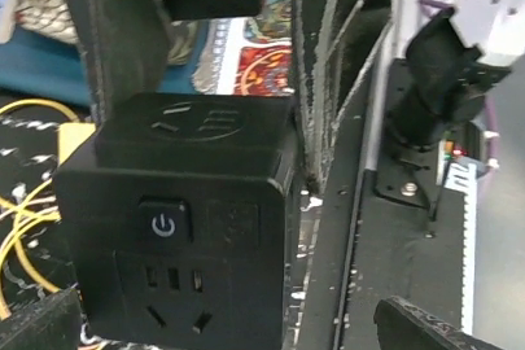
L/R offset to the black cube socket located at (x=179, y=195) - Left: 12mm.
